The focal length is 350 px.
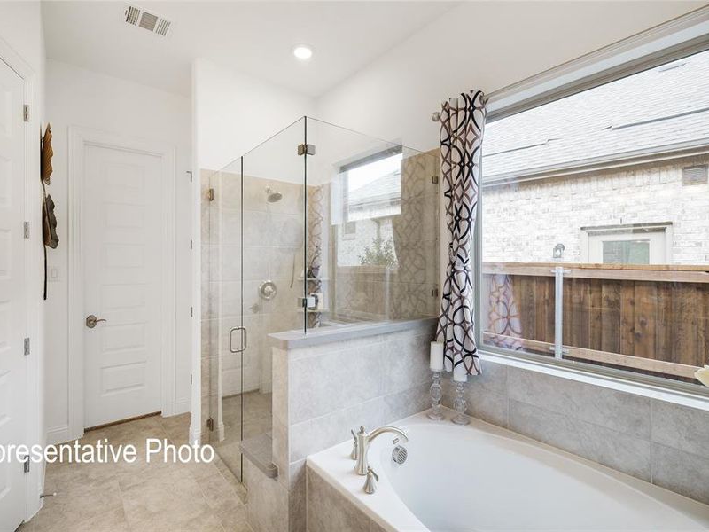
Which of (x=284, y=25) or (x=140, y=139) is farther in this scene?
(x=140, y=139)

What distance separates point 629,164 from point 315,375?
5.43 feet

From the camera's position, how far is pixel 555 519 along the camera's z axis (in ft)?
4.88

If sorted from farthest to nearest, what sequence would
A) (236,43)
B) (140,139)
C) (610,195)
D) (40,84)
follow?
(140,139) → (236,43) → (40,84) → (610,195)

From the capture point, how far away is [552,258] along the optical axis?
1795 mm

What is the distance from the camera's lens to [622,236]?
62.1 inches

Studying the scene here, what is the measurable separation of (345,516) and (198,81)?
9.15ft

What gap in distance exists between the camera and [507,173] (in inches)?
77.7

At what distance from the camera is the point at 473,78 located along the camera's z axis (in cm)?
197

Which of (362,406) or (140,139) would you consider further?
(140,139)

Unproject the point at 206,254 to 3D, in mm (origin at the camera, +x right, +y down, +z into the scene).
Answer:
(-1082, -80, 2500)

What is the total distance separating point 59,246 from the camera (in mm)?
2505

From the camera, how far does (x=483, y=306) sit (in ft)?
6.74

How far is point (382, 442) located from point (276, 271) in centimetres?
105

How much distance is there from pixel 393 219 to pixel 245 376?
4.42 feet

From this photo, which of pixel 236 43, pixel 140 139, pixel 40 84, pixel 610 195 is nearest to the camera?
pixel 610 195

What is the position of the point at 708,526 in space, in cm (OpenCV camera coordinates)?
(116, 85, 120)

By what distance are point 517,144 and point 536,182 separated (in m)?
0.24

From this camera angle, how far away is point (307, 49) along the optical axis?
244 centimetres

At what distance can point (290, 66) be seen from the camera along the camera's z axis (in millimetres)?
2656

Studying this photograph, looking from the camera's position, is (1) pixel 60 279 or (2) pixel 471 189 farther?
(1) pixel 60 279

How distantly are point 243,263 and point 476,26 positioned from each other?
194cm

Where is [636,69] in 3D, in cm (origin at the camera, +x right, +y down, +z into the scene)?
(119, -83, 153)
